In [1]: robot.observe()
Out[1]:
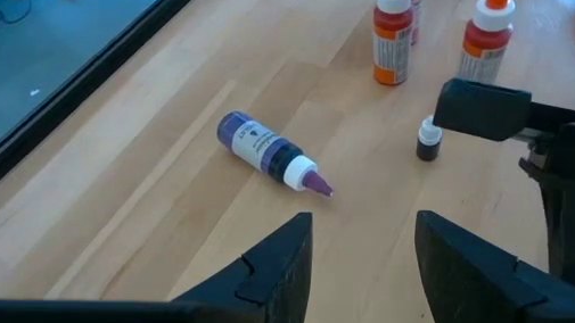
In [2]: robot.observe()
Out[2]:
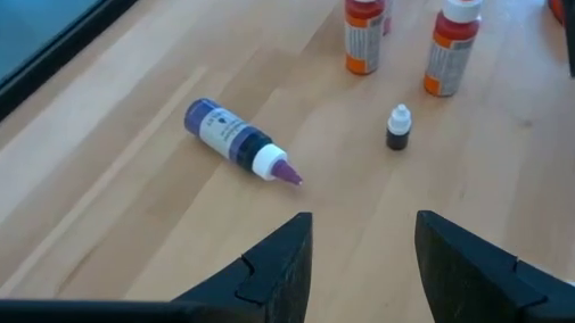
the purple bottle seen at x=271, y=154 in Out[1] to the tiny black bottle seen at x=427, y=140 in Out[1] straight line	5.0 inches
